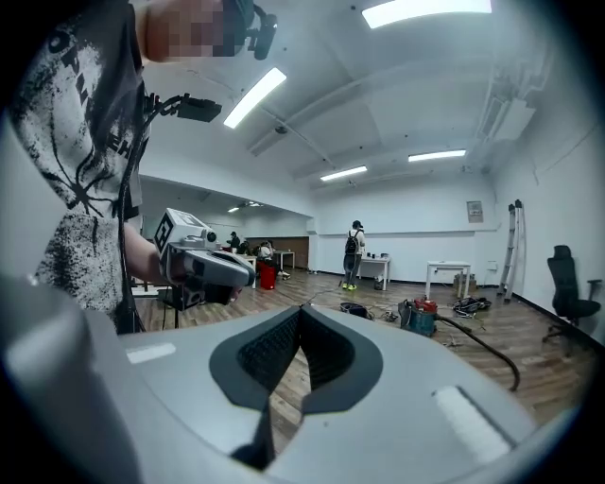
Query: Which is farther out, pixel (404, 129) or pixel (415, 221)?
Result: Pixel (415, 221).
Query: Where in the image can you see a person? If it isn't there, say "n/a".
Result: (355, 252)
